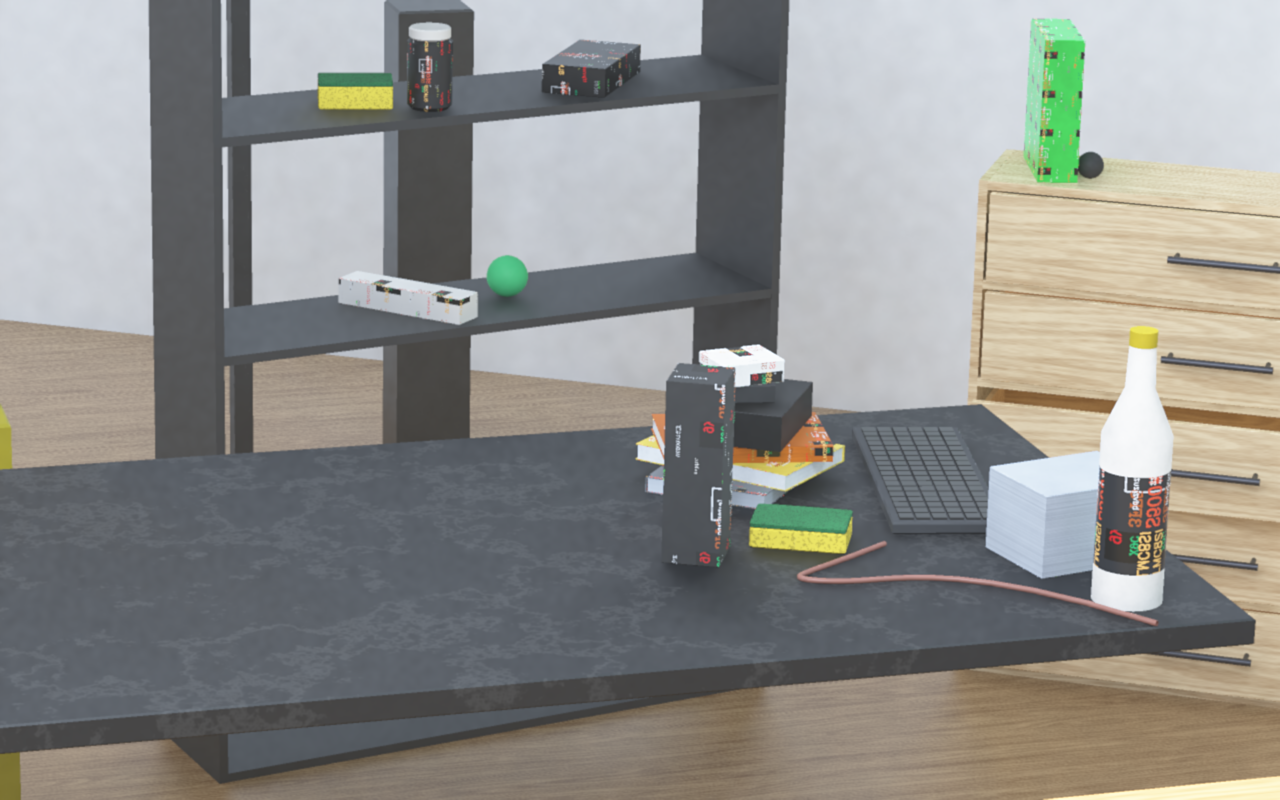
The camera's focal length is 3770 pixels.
Question: Would you say the bottle near (1133, 488) is wider than 0.048 meters? Answer yes or no.
Answer: yes

Question: How long would the bottle near (1133, 488) be if I held it up to a ruler? Round it. Tell me briefly.
Answer: around 0.3 meters

Question: What's the depth to the bottle near (1133, 488)? Round it. Tell me briefly.
Answer: Estimated at 4.0 meters.

